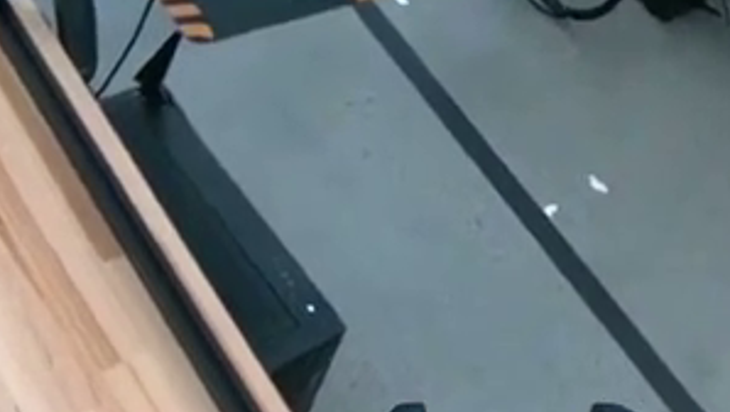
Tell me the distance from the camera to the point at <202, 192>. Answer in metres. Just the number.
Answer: 1.08
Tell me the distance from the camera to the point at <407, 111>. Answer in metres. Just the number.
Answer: 1.96
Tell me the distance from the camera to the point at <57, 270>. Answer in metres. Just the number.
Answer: 0.58
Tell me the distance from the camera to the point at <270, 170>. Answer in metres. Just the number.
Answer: 1.76
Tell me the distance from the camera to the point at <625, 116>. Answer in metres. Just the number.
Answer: 2.15
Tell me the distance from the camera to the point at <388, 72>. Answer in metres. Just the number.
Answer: 2.02
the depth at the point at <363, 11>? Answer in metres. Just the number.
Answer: 2.14
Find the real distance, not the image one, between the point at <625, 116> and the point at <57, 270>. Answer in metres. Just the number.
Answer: 1.85
